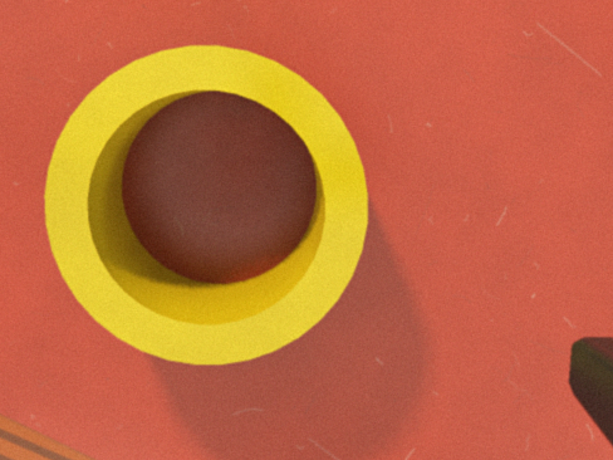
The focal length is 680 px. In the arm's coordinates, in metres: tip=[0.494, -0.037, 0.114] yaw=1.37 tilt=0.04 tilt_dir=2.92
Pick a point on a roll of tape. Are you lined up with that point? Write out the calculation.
Roll of tape: pixel (168, 297)
Going straight down, the gripper lands at: (276, 210)
Offset right in the image ≈ -0.038 m
Offset up in the image ≈ -0.026 m
Image right, in the arm's axes = (cos(yaw), sin(yaw)) = (cos(1.37), sin(1.37)) = (0.199, 0.980)
Image up, in the arm's axes = (-sin(yaw), cos(yaw)) = (-0.980, 0.199)
Move = offset right · image right + offset up · image up = -0.038 · (0.199, 0.980) + (-0.026) · (-0.980, 0.199) = (0.018, -0.042) m
New position = tip + move = (0.494, -0.037) + (0.018, -0.042) = (0.512, -0.079) m
Distance to move = √(0.018² + (-0.042)²) = 0.046 m
Lined up (within 0.02 m)? 0.046 ≥ 0.02, so no
